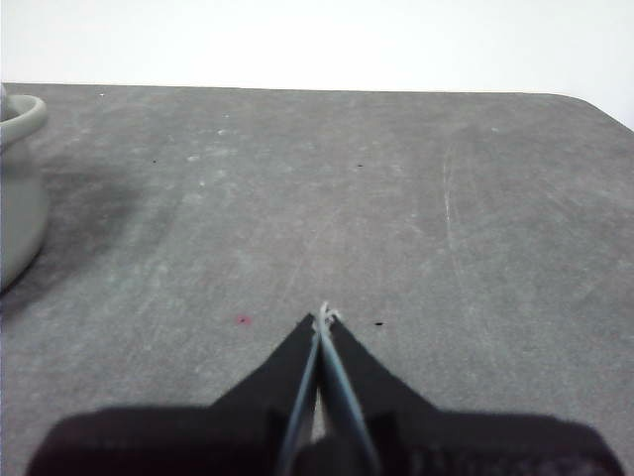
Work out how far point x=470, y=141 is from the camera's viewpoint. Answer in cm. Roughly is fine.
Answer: 56 centimetres.
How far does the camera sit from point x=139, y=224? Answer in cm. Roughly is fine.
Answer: That's 38 centimetres.
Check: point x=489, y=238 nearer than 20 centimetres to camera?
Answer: No.
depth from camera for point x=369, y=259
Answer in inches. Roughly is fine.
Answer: That's 14 inches.
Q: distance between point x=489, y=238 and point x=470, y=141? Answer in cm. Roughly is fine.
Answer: Around 22 centimetres.
